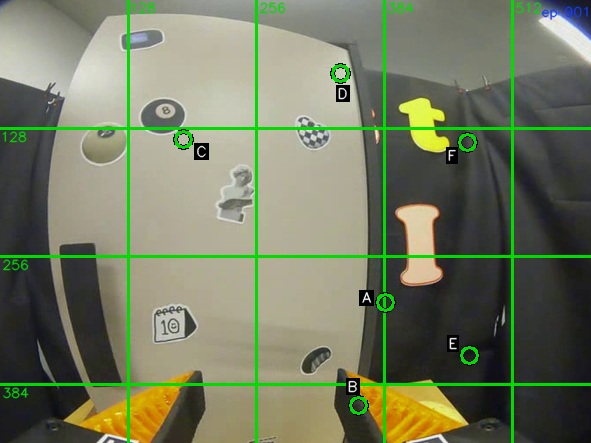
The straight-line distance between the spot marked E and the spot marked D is 42.1 centimeters.
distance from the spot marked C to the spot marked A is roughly 32.9 centimeters
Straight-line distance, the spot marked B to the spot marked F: 43.7 centimeters.
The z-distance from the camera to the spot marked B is 8.8 centimeters.
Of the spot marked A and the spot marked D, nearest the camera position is the spot marked D.
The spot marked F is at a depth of 36.6 centimeters.
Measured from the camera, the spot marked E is 30.7 centimeters away.
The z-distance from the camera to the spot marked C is 10.1 centimeters.
